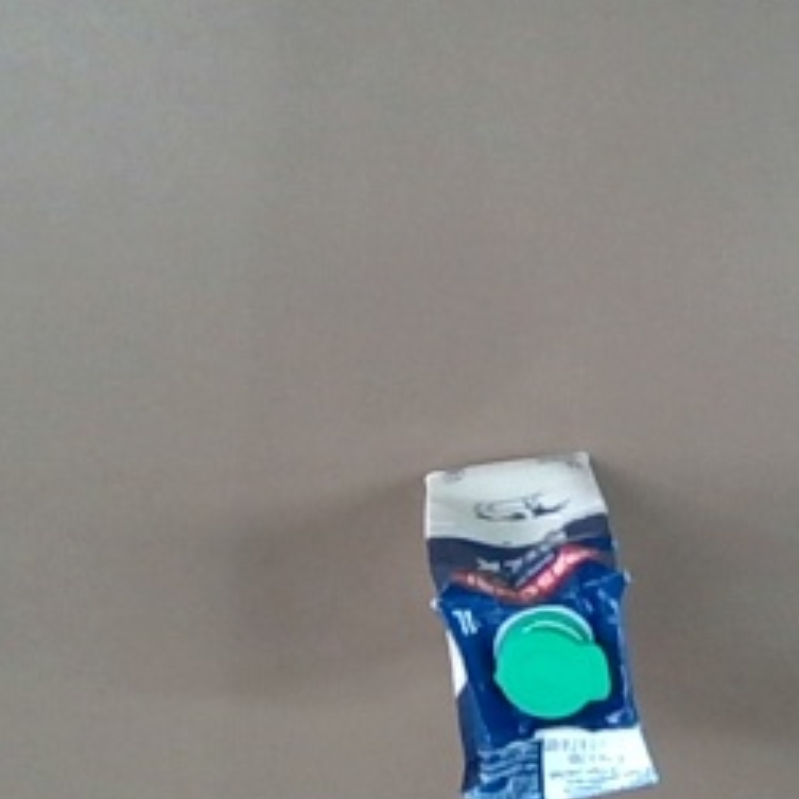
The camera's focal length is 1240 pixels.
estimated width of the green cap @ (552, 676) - 1.4 inches
